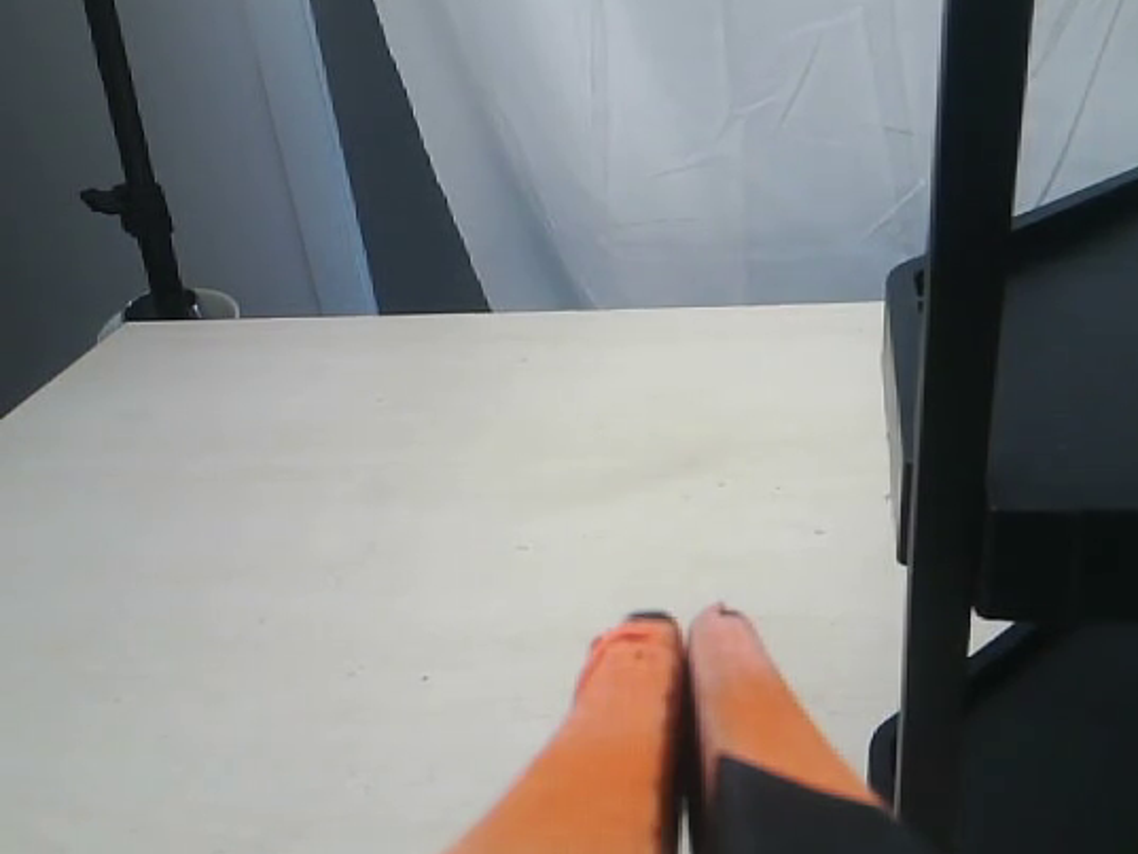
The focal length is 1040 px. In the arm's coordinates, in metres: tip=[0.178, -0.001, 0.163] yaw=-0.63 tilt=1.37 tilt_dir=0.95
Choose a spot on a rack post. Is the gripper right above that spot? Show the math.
Rack post: pixel (965, 371)
Going straight down, the gripper lands: below the image
Error right in the image ≈ 0.051 m
Error up in the image ≈ 0.079 m
Image right, in the arm's axes = (cos(yaw), sin(yaw)) = (cos(-0.63), sin(-0.63)) = (0.808, -0.589)
Image up, in the arm's axes = (-sin(yaw), cos(yaw)) = (0.589, 0.808)
Move = error right × image right + error up × image up = 0.051 × (0.808, -0.589) + 0.079 × (0.589, 0.808) = (0.088, 0.034) m
New position = tip + move = (0.178, -0.001) + (0.088, 0.034) = (0.266, 0.033) m
Distance to move = √(0.088² + 0.034²) = 0.094 m
Lined up (within 0.02 m)? 0.094 ≥ 0.02, so no
